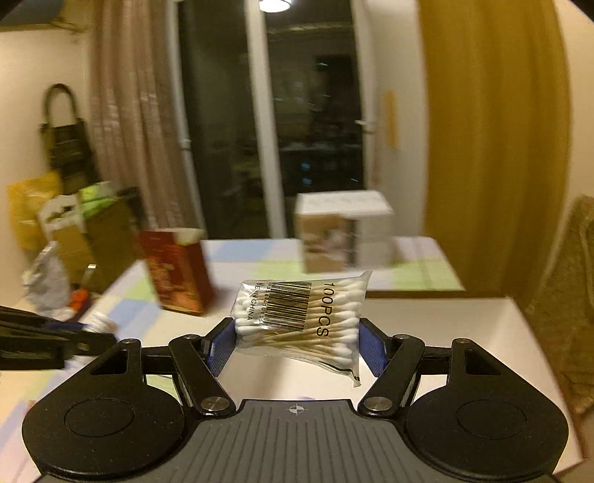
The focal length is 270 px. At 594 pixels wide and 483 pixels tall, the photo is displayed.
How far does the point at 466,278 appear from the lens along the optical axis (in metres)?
0.719

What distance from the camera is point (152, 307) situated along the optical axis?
1.690 ft

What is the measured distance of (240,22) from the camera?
4.150ft

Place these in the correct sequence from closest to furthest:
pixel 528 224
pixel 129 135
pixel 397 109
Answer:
pixel 528 224
pixel 397 109
pixel 129 135

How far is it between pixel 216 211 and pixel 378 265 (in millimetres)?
1653

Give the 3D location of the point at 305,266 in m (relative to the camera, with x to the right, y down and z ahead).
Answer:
(0.019, 0.019, 0.574)

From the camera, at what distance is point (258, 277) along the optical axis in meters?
0.584

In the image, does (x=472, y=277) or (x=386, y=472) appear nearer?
(x=386, y=472)

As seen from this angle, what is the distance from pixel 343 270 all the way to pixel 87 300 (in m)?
1.064

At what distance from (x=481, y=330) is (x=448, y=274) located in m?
0.222

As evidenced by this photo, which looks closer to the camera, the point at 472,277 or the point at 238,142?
the point at 472,277

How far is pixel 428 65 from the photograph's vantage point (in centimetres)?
47.3

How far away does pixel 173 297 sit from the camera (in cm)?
47.9

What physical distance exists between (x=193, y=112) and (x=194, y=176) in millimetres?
466

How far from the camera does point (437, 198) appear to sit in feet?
2.052

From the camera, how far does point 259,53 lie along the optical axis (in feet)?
4.337

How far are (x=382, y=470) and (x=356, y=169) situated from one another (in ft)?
5.728

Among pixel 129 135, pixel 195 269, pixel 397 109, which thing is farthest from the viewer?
pixel 129 135

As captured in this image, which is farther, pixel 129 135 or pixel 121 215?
pixel 129 135

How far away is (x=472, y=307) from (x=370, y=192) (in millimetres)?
361

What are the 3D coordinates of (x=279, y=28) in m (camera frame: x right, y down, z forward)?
(-0.102, -1.378, 1.244)

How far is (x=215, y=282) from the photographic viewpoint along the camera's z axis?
579 millimetres

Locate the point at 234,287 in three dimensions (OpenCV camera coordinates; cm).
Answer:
(-12.6, 5.9, 55.8)
